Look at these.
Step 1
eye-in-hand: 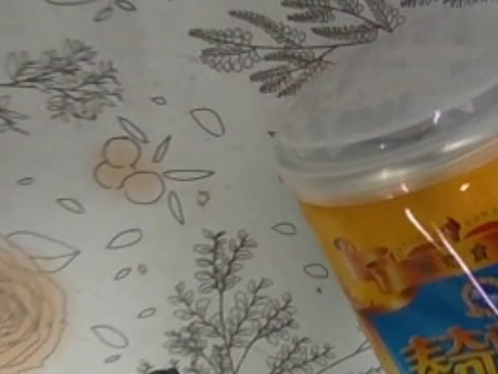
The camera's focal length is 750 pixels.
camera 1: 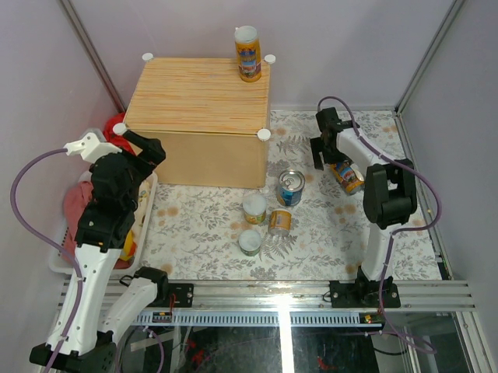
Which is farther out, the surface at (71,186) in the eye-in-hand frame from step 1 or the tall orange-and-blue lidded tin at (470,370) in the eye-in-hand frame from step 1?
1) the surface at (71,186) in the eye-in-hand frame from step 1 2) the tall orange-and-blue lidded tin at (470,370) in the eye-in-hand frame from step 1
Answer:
1)
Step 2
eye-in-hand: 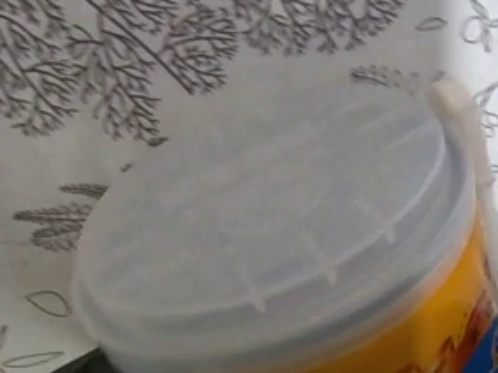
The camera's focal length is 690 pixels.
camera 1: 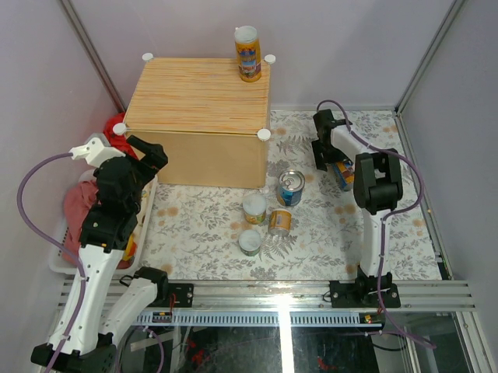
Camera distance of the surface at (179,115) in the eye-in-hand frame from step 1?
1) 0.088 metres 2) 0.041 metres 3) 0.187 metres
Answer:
3)
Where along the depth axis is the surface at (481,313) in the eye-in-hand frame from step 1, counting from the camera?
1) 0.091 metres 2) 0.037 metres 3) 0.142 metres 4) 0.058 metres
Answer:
3)
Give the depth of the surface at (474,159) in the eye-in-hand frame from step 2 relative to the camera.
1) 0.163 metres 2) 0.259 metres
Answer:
1)
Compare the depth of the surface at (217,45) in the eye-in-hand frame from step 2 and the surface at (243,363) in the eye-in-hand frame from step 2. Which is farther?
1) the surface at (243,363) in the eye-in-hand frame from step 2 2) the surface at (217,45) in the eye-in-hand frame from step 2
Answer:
2)
